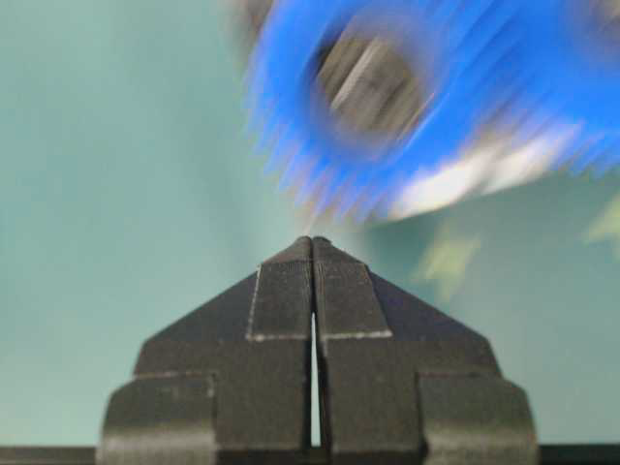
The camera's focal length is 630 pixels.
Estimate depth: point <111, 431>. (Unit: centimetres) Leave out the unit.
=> 7.6
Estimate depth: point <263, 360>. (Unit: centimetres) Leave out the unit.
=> 8.7
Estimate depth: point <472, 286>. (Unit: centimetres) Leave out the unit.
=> 26.2
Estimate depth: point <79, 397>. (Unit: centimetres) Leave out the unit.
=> 31.5
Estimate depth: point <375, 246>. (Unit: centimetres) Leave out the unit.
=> 26.2
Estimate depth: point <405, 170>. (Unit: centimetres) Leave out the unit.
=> 17.7
